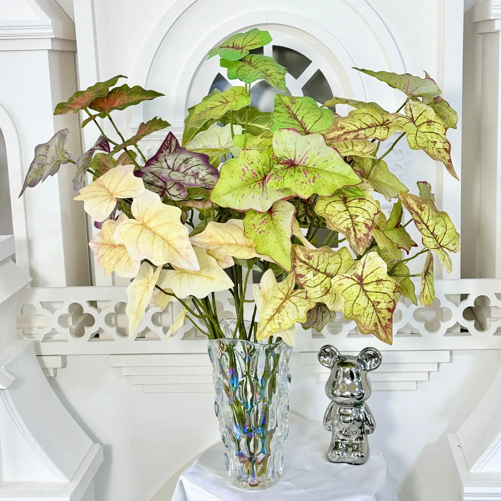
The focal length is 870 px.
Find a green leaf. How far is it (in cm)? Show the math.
Position in the image: (308, 165)
Opposite edges: (273, 150), (357, 184)
Size in the image = sqrt((357 - 273)^2 + (184 - 150)^2) = 91 px
Physical size ≈ 12.3 cm
Depth = focal length * physical size / size in the image = 870 * 12.3 / 91 = 117.6 cm
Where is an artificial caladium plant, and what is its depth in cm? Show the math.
Position in the image: (261, 200)
Opposite edges: (24, 185), (451, 221)
Size in the image = sqrt((451 - 24)^2 + (221 - 185)^2) = 429 px
Physical size ≈ 62.0 cm
Depth = focal length * physical size / size in the image = 870 * 62.0 / 429 = 125.7 cm
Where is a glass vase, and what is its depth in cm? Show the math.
Position in the image: (251, 407)
Opposite edges: (245, 322), (259, 488)
Size in the image = sqrt((259 - 245)^2 + (488 - 322)^2) = 167 px
Physical size ≈ 26.7 cm
Depth = focal length * physical size / size in the image = 870 * 26.7 / 167 = 139.1 cm
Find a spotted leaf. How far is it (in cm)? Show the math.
Position in the image: (369, 297)
Opposite edges: (360, 260), (384, 342)
Size in the image = sqrt((384 - 360)^2 + (342 - 260)^2) = 85 px
Physical size ≈ 12.0 cm
Depth = focal length * physical size / size in the image = 870 * 12.0 / 85 = 122.8 cm
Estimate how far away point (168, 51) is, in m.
1.66
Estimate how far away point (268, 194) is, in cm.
120.2
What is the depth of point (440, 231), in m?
1.28
